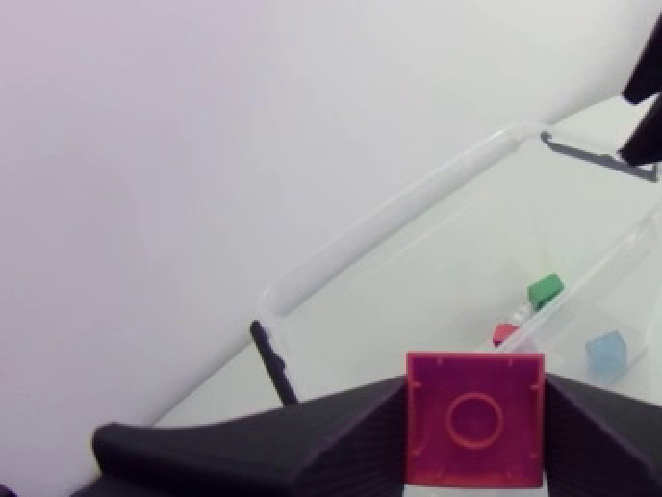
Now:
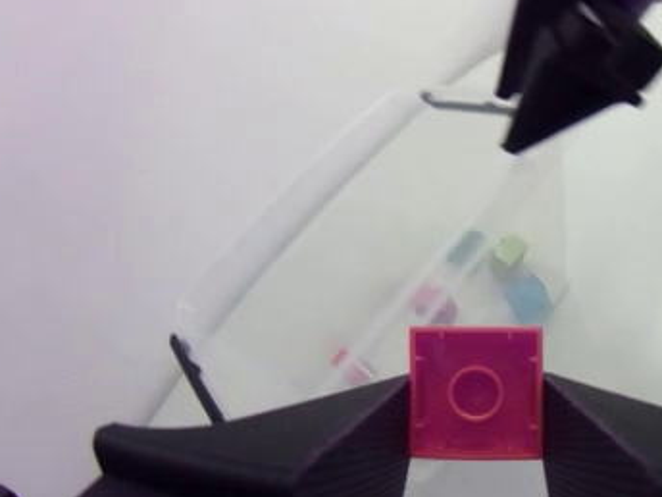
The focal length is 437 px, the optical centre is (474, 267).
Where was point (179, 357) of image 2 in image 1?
[260, 346]
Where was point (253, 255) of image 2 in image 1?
[348, 259]
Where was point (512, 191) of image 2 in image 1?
[627, 253]
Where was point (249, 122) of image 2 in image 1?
[352, 125]
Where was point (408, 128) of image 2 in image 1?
[518, 166]
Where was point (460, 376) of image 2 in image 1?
moved
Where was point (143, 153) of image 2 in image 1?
[242, 132]
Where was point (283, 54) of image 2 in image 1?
[396, 66]
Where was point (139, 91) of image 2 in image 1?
[249, 71]
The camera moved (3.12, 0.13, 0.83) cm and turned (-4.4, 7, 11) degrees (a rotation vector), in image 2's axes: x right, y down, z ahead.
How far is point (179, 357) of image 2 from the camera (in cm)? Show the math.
Same point in image 1: (260, 346)
Lens distortion: too large to triangulate
Estimated depth ≈ 22.6 cm
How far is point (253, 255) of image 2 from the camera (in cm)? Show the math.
Same point in image 1: (348, 259)
Lens distortion: too large to triangulate
Estimated depth ≈ 30.5 cm
